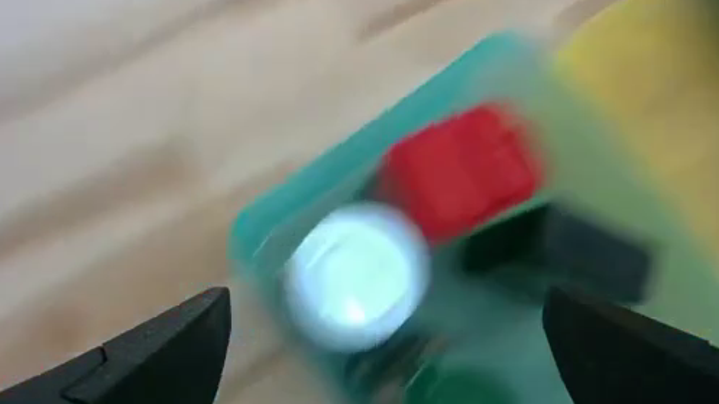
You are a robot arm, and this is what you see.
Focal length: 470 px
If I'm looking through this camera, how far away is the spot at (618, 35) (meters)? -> about 0.343m
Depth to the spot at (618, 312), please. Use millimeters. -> about 88mm
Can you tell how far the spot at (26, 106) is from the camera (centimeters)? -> about 25.1cm
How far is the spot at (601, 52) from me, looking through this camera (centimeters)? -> about 33.6cm
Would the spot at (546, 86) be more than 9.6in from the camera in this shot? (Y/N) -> Y
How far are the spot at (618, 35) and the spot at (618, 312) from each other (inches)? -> about 12.6in
